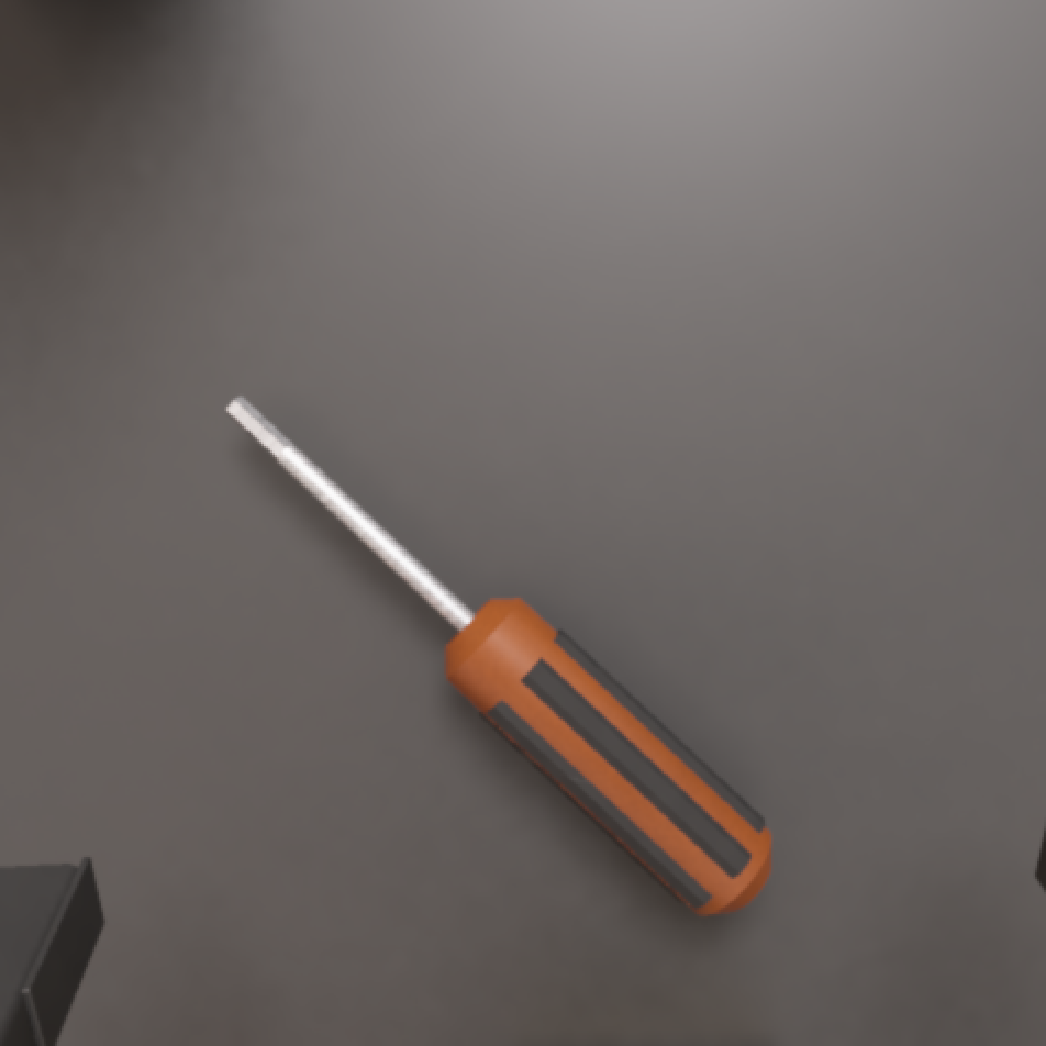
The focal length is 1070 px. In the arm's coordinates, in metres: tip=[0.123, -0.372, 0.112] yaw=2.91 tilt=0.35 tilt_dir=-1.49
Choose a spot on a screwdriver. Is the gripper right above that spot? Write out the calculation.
Screwdriver: pixel (572, 721)
Spot straight below the gripper: (579, 782)
Offset right in the picture ≈ -0.001 m
Offset up in the picture ≈ 0.008 m
Picture right, in the arm's axes = (cos(yaw), sin(yaw)) = (cos(2.91), sin(2.91)) = (-0.973, 0.230)
Picture up, in the arm's axes = (-sin(yaw), cos(yaw)) = (-0.230, -0.973)
Move = offset right × picture right + offset up × picture up = -0.001 × (-0.973, 0.230) + 0.008 × (-0.230, -0.973) = (-0.001, -0.008) m
New position = tip + move = (0.123, -0.372) + (-0.001, -0.008) = (0.122, -0.380) m
Distance to move = √((-0.001)² + (-0.008)²) = 0.008 m
Lined up (within 0.02 m)? 0.008 < 0.02, so yes
